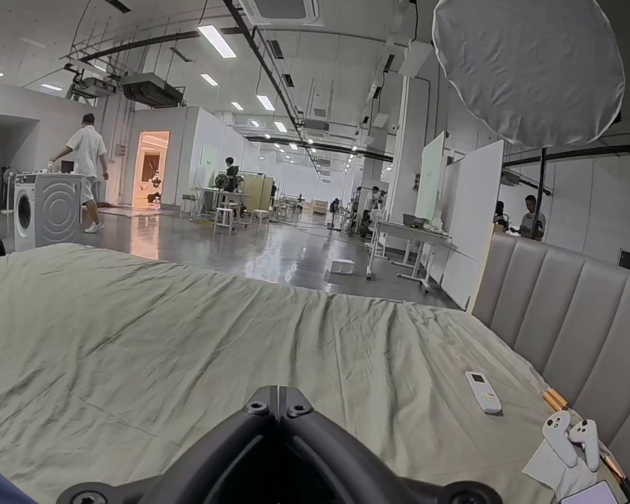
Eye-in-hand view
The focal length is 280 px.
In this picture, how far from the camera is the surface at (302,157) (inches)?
About 285.4 in.
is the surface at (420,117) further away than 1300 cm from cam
Nope.
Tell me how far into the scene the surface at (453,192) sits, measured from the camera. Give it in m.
About 3.491 m.
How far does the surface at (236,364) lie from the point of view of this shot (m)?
About 0.475 m.
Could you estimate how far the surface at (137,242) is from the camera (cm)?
About 342.9 cm.
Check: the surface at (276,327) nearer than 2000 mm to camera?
Yep.
